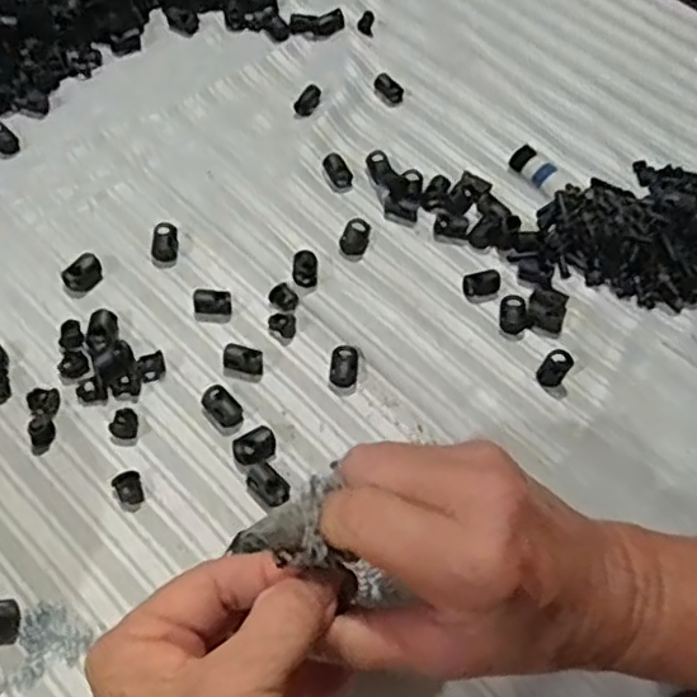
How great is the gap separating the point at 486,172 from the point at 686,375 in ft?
0.556

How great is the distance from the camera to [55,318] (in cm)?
38.8

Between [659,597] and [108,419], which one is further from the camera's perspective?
[108,419]

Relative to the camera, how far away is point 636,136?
0.506 meters

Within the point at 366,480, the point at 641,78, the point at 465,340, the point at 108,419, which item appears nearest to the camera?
the point at 366,480

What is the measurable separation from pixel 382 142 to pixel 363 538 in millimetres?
312

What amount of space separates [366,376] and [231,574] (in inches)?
6.01

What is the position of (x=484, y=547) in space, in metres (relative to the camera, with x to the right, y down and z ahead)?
(0.041, 0.060, 0.228)

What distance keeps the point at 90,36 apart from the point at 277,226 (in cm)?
19.1

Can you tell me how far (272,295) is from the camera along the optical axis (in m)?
0.411

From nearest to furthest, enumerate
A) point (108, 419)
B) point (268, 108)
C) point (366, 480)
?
1. point (366, 480)
2. point (108, 419)
3. point (268, 108)

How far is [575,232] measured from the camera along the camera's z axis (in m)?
0.443

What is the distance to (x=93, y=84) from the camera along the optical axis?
48.2cm

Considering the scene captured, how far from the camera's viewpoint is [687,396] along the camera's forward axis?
1.296 ft

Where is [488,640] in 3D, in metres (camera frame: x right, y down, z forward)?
(0.044, 0.093, 0.241)

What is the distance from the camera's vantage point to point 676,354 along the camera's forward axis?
41.0 centimetres

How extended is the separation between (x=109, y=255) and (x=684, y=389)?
314 mm

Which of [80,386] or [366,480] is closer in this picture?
[366,480]

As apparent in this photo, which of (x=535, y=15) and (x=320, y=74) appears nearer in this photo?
(x=320, y=74)

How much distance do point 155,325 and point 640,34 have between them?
418 millimetres

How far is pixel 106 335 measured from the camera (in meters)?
0.379

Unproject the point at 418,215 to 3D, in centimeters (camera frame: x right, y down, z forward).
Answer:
(4.1, -7.8, 45.0)

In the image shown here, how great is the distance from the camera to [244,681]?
0.715 ft
